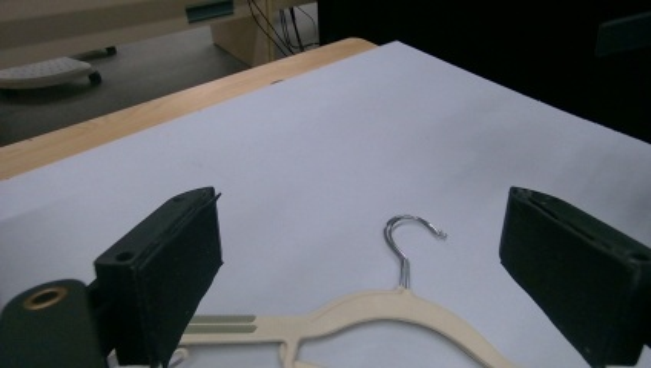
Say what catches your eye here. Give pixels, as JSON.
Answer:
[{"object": "cream hanger", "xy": [369, 312]}]

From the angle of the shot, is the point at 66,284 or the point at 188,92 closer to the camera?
the point at 66,284

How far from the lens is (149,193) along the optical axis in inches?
12.46

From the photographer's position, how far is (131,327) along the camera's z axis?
0.062 m

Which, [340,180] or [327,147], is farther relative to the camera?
[327,147]

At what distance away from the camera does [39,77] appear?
4.614ft

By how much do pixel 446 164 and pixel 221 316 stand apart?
0.897 feet

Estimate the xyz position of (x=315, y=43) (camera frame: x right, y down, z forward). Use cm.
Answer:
(-6.0, -81.4, 192.3)

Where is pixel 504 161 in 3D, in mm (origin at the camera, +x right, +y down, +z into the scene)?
(204, -26, 379)

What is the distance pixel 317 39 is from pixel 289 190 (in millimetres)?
1813

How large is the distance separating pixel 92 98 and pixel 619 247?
186.9 centimetres

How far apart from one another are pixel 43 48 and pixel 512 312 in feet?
4.836

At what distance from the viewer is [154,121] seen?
43.4cm

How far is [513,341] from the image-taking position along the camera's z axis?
9.21 inches

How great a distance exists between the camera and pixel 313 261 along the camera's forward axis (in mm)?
273

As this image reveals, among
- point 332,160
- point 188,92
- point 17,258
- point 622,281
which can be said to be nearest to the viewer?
point 622,281

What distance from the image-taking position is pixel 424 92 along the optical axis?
0.485 metres

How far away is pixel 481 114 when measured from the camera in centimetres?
45.1
